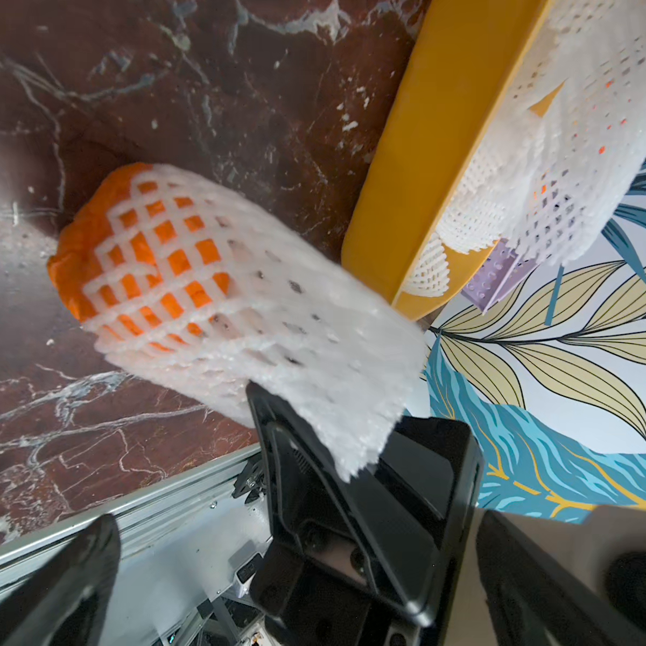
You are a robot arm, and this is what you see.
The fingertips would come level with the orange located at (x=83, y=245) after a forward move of 0.05 m.
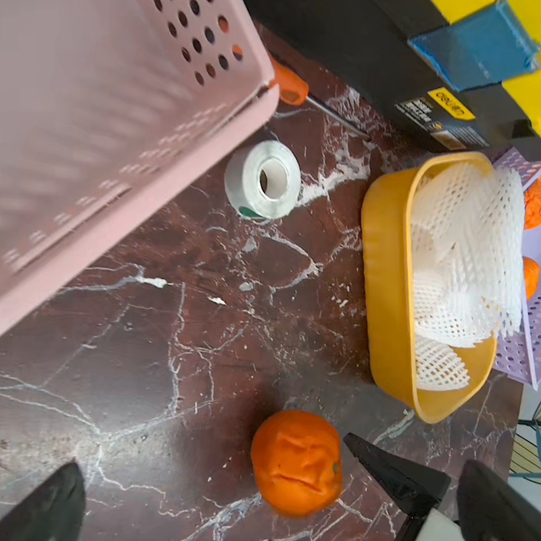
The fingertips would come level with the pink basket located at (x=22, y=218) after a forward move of 0.14 m.
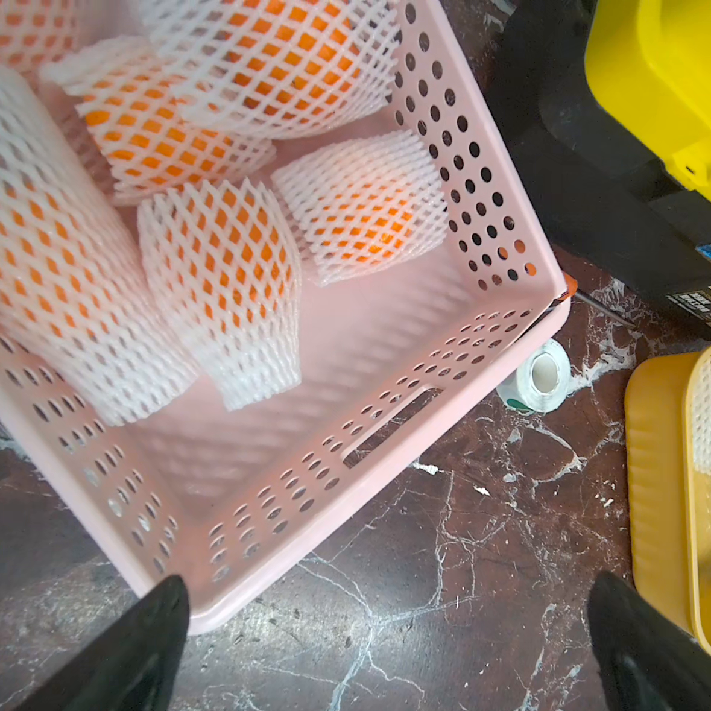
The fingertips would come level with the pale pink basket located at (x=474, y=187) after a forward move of 0.21 m.
